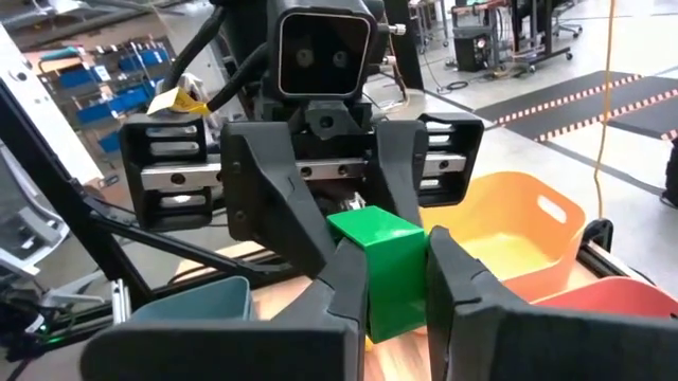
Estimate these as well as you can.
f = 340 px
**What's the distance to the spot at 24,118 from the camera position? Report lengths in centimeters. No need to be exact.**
46

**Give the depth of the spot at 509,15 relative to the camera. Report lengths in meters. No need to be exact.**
4.52

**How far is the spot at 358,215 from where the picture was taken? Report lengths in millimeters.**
124

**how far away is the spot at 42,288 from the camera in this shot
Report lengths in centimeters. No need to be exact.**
229

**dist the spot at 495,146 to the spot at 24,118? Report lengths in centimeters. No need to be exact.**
287

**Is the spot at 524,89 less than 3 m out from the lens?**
no

